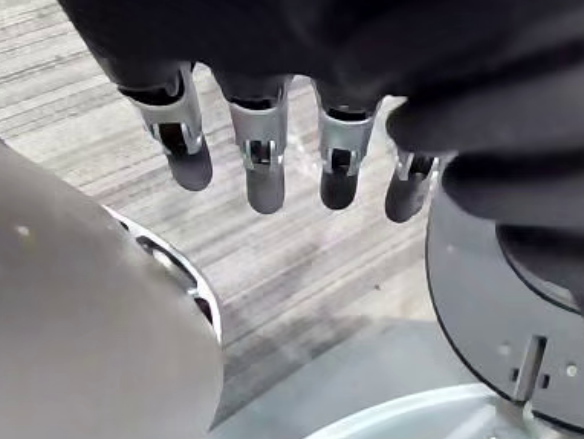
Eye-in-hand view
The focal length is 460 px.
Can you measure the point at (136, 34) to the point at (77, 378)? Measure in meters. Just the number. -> 0.082
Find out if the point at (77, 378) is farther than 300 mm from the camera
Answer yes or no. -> no
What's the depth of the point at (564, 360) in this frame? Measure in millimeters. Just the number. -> 261
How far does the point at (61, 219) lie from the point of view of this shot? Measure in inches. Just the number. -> 5.3
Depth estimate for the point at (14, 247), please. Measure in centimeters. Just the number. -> 11.7
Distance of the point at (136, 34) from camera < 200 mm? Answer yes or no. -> yes
